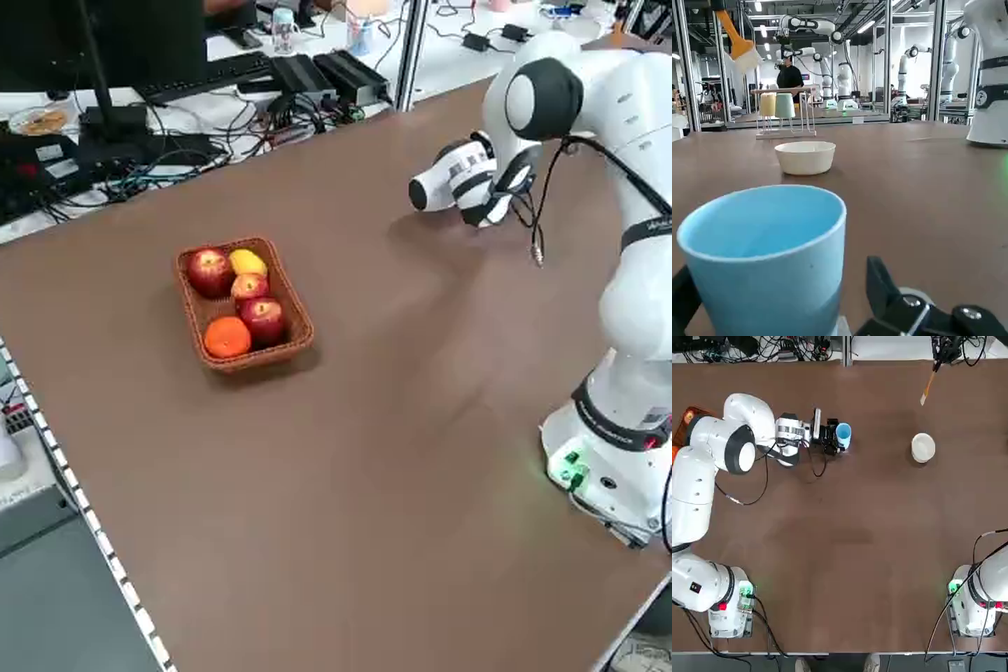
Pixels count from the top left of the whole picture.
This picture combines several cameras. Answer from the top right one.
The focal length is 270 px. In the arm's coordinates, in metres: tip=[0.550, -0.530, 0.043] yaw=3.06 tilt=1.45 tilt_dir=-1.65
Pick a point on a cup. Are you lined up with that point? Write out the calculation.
Cup: at (763, 258)
Going straight down, the gripper lands at: (789, 259)
Gap right in the picture ~ -0.004 m
Gap up in the picture ~ -0.052 m
Picture right, in the arm's axes = (cos(yaw), sin(yaw)) = (cos(3.06), sin(3.06)) = (-0.997, 0.082)
Picture up, in the arm's axes = (-sin(yaw), cos(yaw)) = (-0.082, -0.997)
Move = gap right * picture right + gap up * picture up = -0.004 * (-0.997, 0.082) + (-0.052) * (-0.082, -0.997) = (0.008, 0.052) m
Target = tip + move = (0.550, -0.530) + (0.008, 0.052) = (0.558, -0.478) m
Length of the move = sqrt(0.008**2 + 0.052**2) = 0.053 m
Lined up (within 0.02 m)? 0.053 >= 0.02, so no
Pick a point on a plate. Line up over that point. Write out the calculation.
Plate: at (803, 156)
Going straight down, the gripper lands at: (789, 259)
Gap right in the picture ~ 0.005 m
Gap up in the picture ~ 0.335 m
Picture right, in the arm's axes = (cos(yaw), sin(yaw)) = (cos(3.06), sin(3.06)) = (-0.997, 0.082)
Picture up, in the arm's axes = (-sin(yaw), cos(yaw)) = (-0.082, -0.997)
Move = gap right * picture right + gap up * picture up = 0.005 * (-0.997, 0.082) + 0.335 * (-0.082, -0.997) = (-0.032, -0.334) m
Target = tip + move = (0.550, -0.530) + (-0.032, -0.334) = (0.518, -0.864) m
Length of the move = sqrt((-0.032)**2 + (-0.334)**2) = 0.336 m
Lined up before moving (within 0.02 m)? 0.336 >= 0.02, so no
